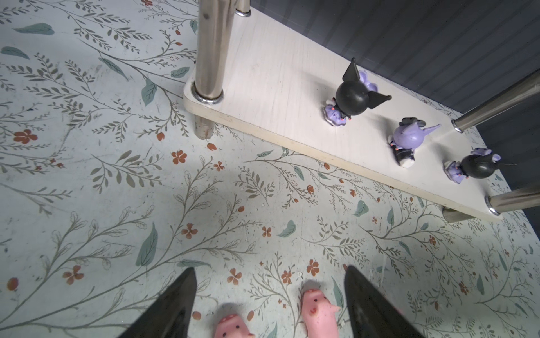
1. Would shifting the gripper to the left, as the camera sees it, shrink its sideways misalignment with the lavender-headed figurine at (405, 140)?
no
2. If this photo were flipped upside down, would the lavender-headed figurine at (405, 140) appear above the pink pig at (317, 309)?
no
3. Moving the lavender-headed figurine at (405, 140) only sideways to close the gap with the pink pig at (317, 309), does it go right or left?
left
